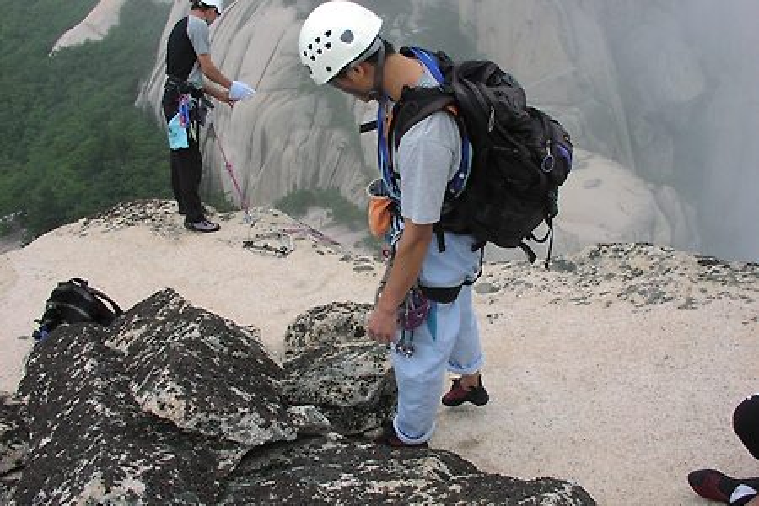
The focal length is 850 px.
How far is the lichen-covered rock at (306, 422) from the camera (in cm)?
369.9
